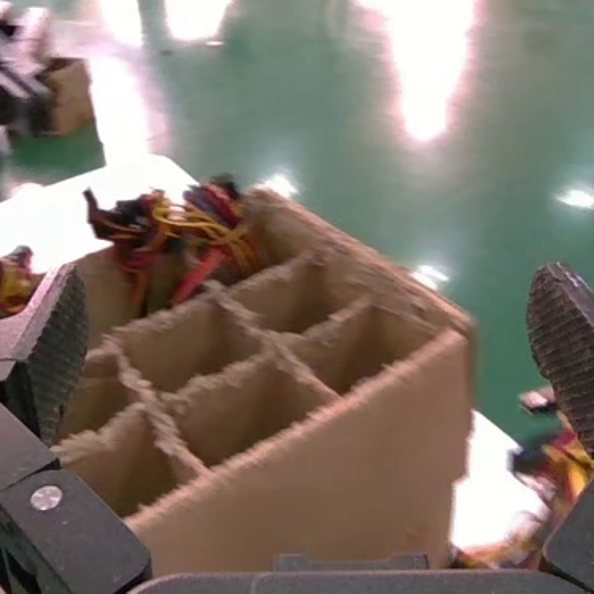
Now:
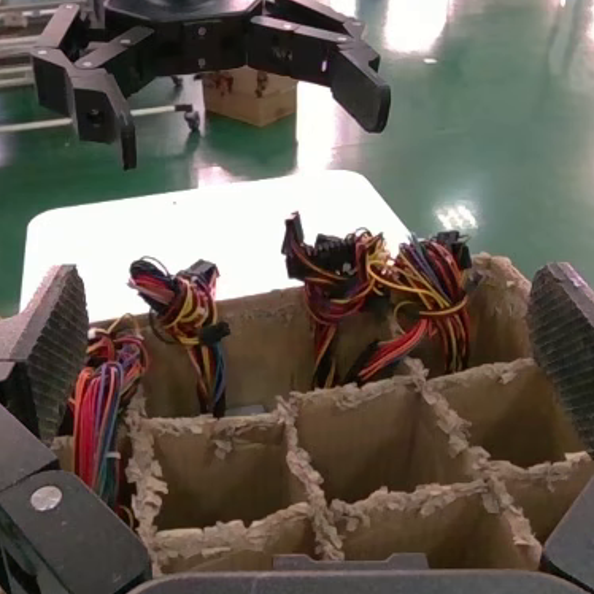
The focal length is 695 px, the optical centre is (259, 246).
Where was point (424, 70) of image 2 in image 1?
[213, 53]
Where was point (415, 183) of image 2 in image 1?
[224, 157]
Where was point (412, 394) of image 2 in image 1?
[214, 307]
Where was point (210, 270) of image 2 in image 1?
[24, 251]
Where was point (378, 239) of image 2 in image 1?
[161, 191]
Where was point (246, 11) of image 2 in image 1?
out of view
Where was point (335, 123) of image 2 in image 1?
[138, 117]
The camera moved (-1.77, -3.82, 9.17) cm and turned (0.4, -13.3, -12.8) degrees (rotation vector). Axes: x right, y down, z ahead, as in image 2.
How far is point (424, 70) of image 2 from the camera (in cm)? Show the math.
Same point in image 1: (213, 53)
Lens distortion: small
Corrected for the turn = (213, 53) rotated by (-0.4, 13.3, 12.8) degrees = (419, 67)
Shift in x = 419 - 424 = -5 px, too small to triangulate
Estimated depth ≈ 409.0 cm
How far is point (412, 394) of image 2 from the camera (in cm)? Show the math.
Same point in image 1: (214, 307)
Lens distortion: small
Corrected for the turn = (214, 307) rotated by (-0.4, 13.3, 12.8) degrees = (362, 319)
Shift in y = 319 - 394 = -75 px
Pixels from centre = 319 - 246 = 73 px
Depth = (focal length · move down - pixels from centre · move ahead) / shift = (695 · (-3.82) - 73 · 9.17) / (-75) = (-2654.9 - 669.41) / (-75) = -3324.31 / (-75) = 44.3 cm
